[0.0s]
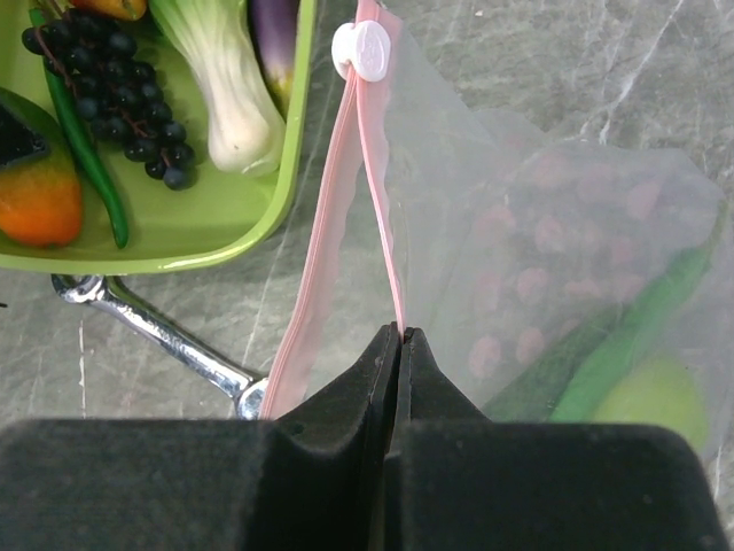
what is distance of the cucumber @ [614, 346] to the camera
13.8in
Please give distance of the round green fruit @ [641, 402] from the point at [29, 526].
15.3in
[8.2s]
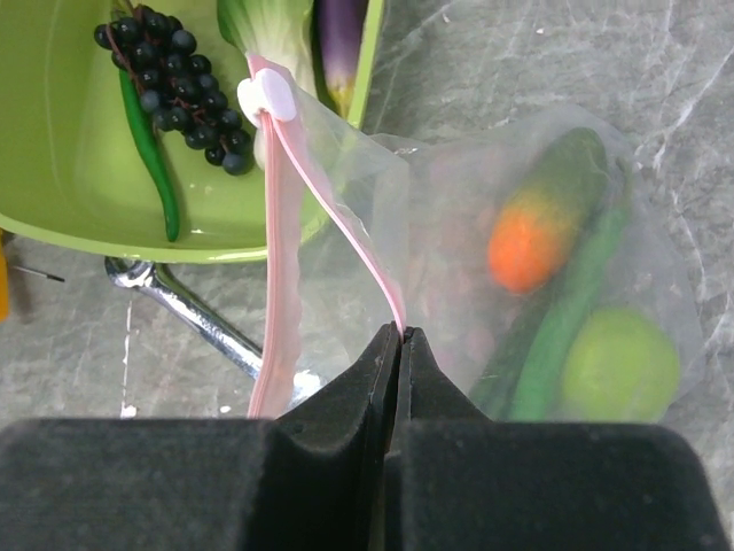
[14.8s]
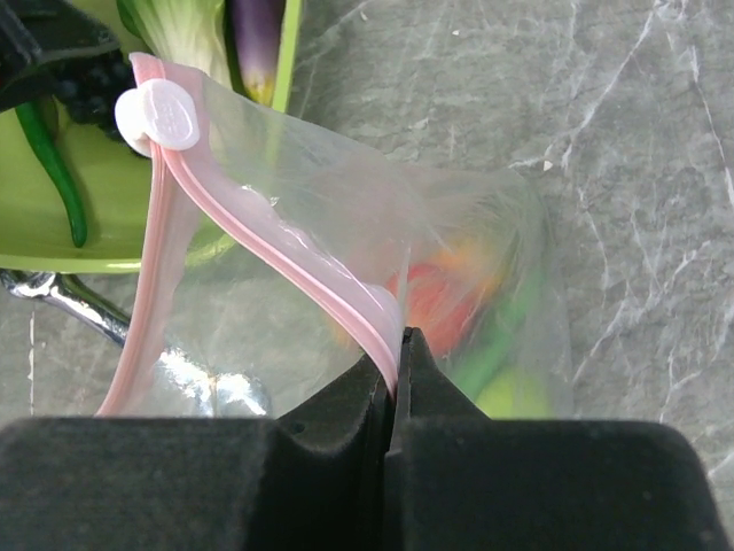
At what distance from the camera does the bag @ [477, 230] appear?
14.9in
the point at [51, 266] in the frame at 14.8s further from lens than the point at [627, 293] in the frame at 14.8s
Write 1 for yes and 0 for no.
0
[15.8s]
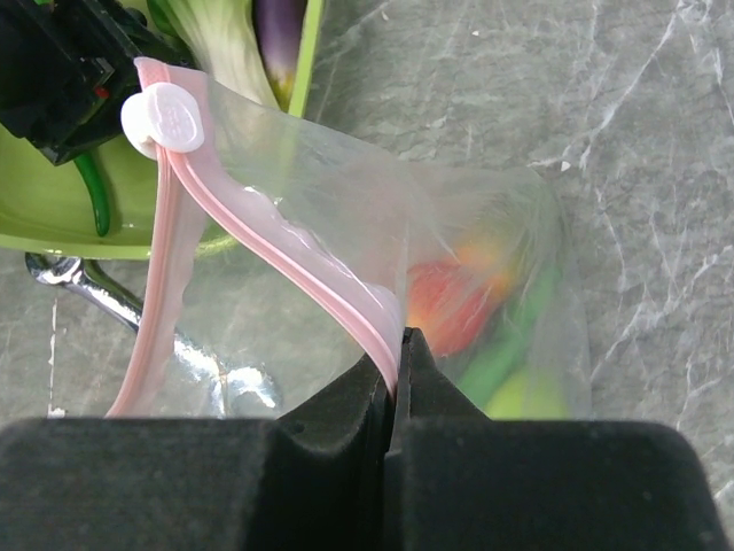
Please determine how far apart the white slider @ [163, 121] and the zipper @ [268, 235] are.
1.4in
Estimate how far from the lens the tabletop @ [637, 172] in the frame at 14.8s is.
15.3in
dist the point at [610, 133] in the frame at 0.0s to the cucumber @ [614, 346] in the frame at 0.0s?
6.4in
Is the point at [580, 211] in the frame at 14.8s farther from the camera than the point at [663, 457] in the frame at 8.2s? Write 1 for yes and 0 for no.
1
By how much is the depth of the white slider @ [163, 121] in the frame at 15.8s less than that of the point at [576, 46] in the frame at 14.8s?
11.0in
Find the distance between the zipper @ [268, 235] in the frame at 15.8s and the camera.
5.4in
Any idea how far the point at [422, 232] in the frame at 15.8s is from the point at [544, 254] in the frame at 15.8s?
3.8in
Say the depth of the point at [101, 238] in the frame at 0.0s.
16.0in
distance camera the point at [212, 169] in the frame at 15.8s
5.3in
